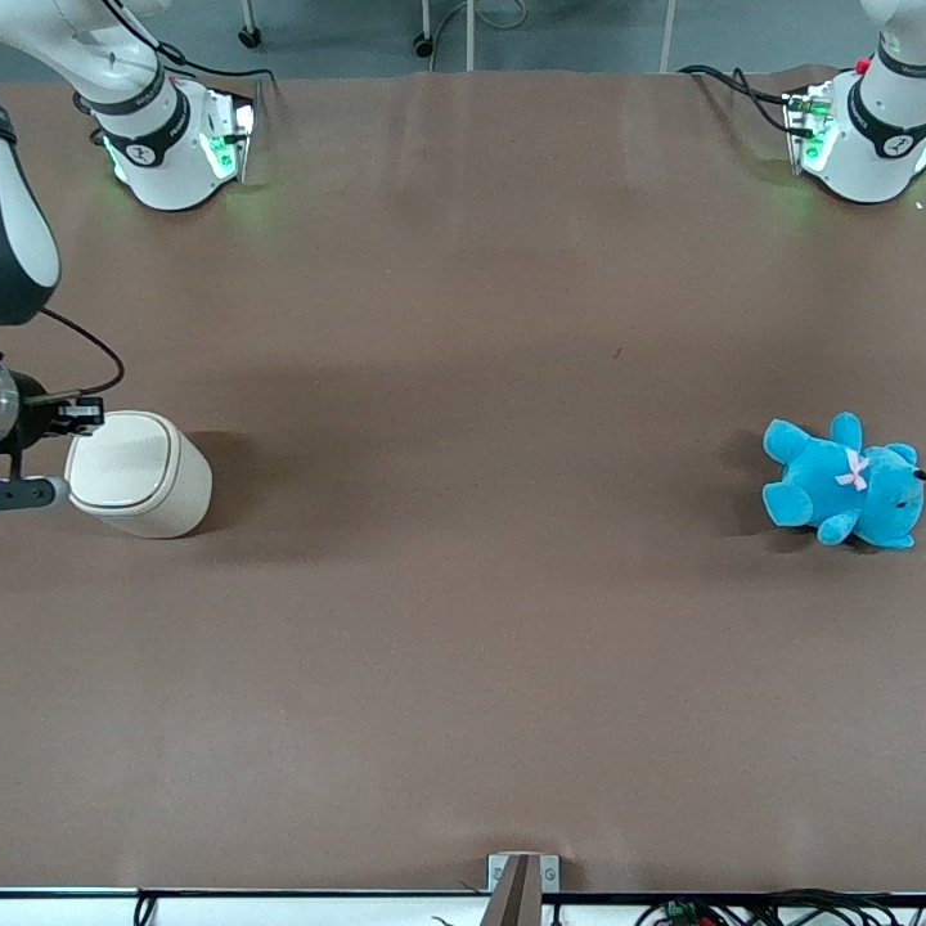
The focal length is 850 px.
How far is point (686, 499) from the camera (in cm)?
111.4
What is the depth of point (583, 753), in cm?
101.0
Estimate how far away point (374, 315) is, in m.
1.227
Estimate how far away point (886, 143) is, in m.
1.167
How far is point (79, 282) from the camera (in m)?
1.251
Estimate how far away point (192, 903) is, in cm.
97.8
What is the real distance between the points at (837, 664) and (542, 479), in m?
0.434
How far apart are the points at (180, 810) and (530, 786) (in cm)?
41.2
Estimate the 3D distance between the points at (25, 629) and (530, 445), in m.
0.689
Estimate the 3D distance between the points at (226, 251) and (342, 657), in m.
0.640
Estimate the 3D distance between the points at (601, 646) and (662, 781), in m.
0.171
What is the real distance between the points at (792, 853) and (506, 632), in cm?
41.3
